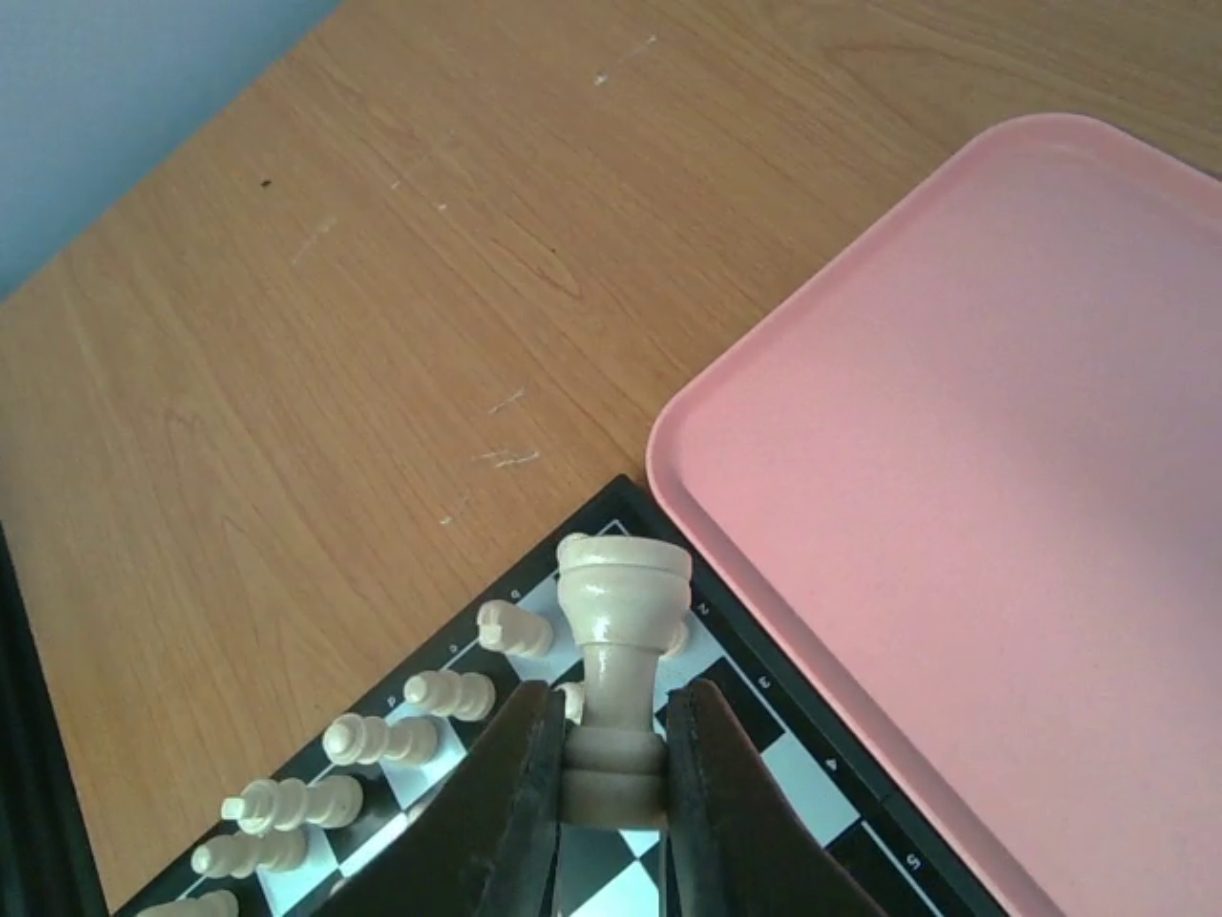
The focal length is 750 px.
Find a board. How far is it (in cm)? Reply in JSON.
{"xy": [837, 791], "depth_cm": 22.9}
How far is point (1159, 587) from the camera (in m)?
0.232
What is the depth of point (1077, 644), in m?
0.234
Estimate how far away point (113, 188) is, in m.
0.540
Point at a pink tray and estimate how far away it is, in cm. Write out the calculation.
Location: (948, 472)
Edges: (934, 174), (934, 822)
Size in pixels = 822 - 174 = 648 px
Physical size ≈ 23.6 cm
Depth = focal length · physical size / size in pixels = 750 · 23.6 / 648 = 27.3 cm
